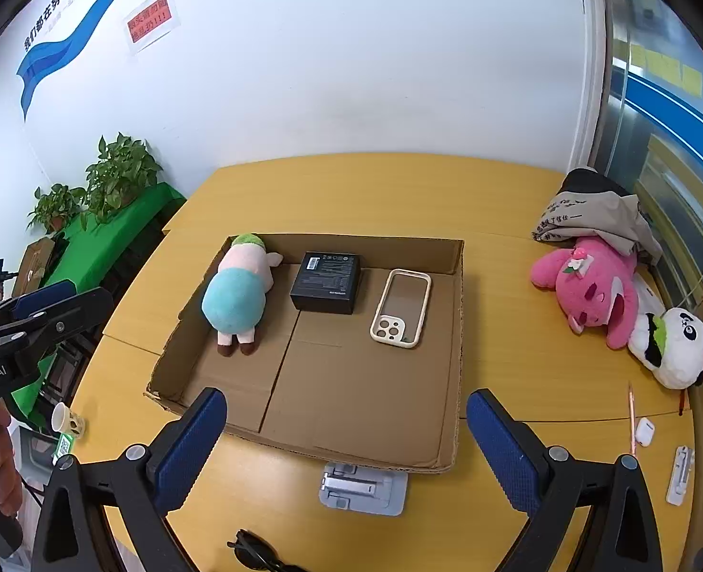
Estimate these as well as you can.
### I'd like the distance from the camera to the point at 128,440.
It's 367 millimetres away.

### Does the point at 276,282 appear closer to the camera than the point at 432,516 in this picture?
no

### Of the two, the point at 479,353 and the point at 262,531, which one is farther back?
I think the point at 479,353.

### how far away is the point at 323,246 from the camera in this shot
Estimated at 516 millimetres.

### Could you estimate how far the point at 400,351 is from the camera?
Roughly 428 millimetres from the viewpoint.

